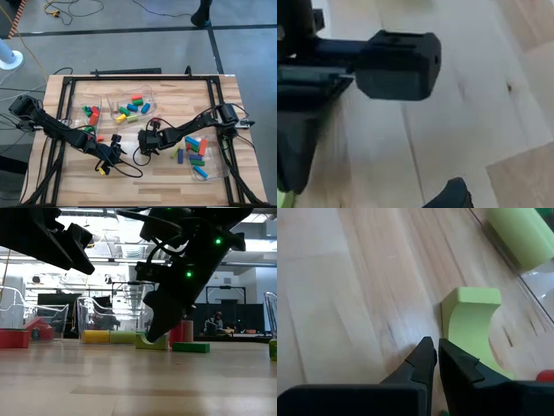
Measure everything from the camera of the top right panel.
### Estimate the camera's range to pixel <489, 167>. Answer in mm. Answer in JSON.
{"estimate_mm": 222}

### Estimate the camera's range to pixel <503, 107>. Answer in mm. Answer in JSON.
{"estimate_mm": 240}

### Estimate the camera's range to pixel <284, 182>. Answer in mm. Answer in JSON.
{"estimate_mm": 238}

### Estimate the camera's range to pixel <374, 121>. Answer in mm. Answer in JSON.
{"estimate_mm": 274}

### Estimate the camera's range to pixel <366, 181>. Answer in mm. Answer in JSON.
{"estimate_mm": 251}

